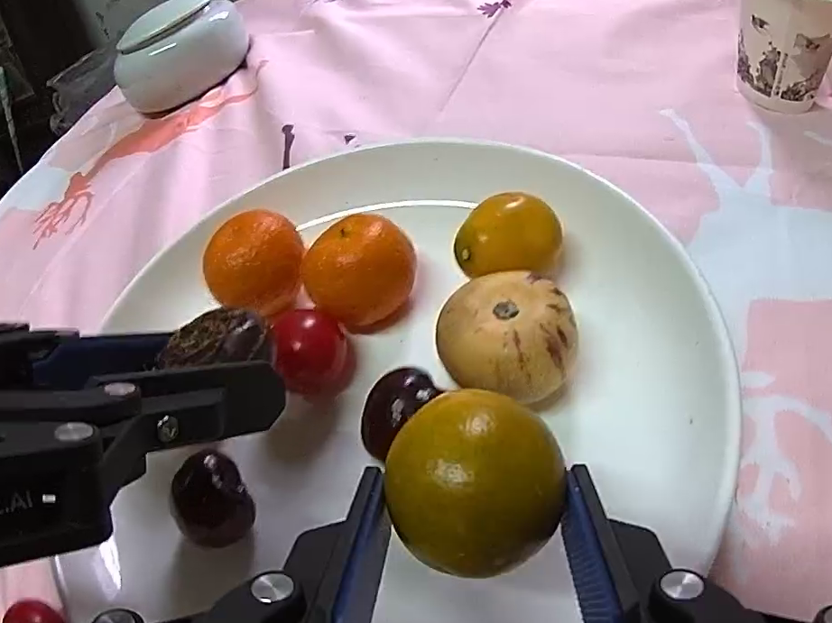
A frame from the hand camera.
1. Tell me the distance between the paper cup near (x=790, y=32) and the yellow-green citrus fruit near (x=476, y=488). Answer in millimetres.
288mm
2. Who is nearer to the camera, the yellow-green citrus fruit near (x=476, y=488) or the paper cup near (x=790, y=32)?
the yellow-green citrus fruit
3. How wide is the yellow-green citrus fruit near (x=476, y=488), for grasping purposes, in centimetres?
3.7cm
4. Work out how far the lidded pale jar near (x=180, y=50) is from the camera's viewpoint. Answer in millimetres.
390mm
